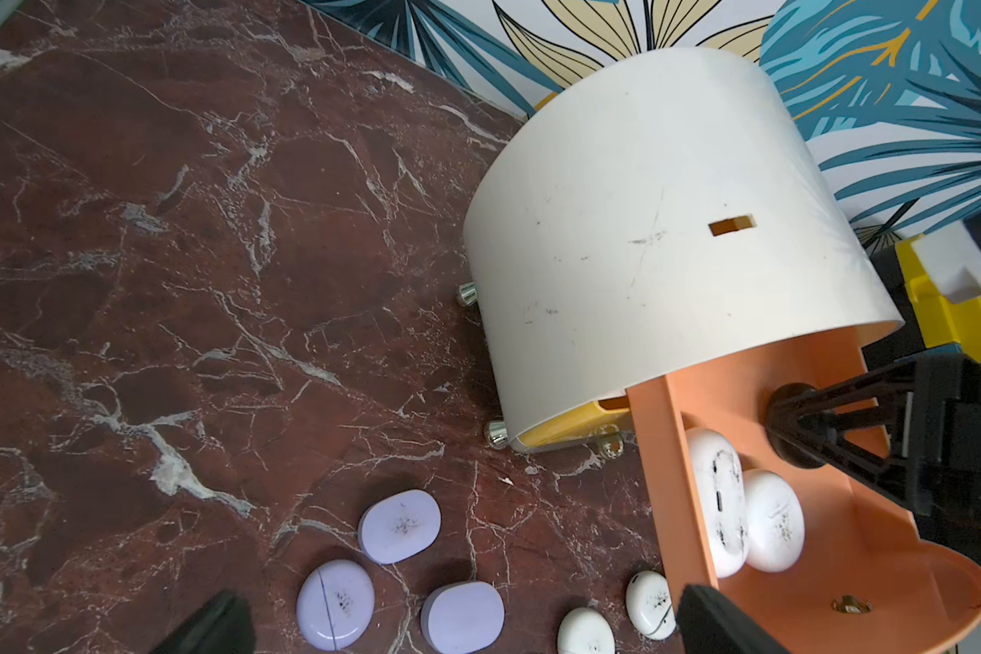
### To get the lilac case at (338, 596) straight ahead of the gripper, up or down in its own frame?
down

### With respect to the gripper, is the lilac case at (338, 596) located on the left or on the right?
left

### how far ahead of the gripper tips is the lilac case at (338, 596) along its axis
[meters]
approx. 0.132 m

